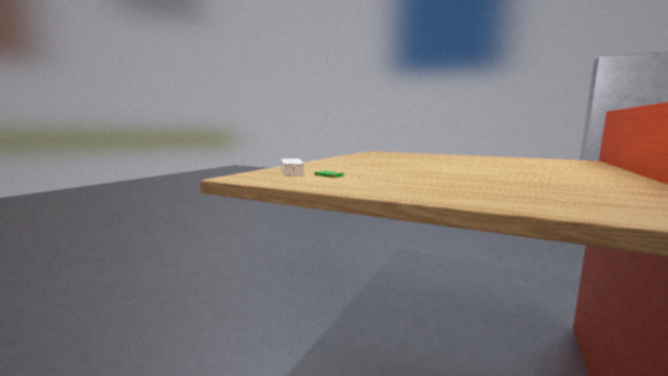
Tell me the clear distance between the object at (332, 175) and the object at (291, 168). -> 0.025 m.
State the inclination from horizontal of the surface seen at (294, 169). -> 90 deg.
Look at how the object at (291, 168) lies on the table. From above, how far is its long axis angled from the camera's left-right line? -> 77 deg.
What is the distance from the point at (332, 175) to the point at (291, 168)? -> 0.100 m.
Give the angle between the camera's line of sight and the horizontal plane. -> 11 deg.
